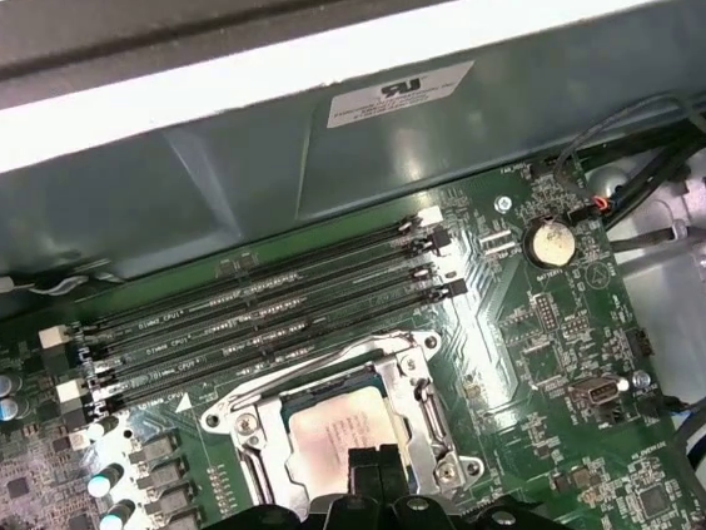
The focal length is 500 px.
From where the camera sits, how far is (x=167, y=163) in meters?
0.102

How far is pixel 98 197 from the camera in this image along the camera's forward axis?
0.109 m

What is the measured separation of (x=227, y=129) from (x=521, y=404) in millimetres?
176

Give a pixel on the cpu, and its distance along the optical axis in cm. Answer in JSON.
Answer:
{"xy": [339, 430], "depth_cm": 19.3}

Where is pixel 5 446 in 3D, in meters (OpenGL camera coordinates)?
(-0.131, -0.068, -0.182)

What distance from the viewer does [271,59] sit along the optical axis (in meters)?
0.060

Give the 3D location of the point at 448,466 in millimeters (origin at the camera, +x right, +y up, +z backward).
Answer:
(39, -82, -200)

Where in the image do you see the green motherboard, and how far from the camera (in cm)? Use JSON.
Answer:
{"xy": [537, 331], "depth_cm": 21.9}

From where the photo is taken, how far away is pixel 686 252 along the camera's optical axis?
0.820ft

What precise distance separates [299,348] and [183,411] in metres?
0.052

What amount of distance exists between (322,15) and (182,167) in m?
0.057

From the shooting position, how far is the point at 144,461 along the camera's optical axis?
18.8 centimetres

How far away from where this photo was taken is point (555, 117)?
17.2 cm

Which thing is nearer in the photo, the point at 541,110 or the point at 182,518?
the point at 541,110

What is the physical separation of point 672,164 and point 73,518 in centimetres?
30.4

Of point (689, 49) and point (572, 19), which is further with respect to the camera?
point (689, 49)

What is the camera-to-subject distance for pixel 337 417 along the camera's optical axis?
0.194m

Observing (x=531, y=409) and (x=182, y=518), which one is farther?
(x=531, y=409)

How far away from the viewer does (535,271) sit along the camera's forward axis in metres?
0.222
